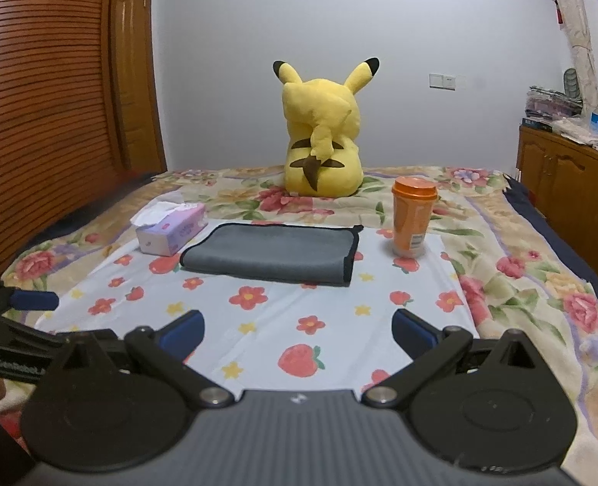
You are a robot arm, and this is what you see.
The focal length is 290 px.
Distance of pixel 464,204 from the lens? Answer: 29.5 inches
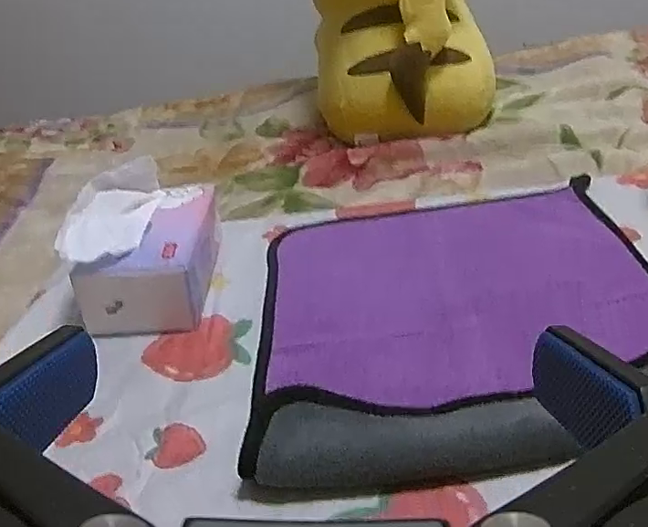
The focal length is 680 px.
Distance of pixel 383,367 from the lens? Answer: 16.9 inches
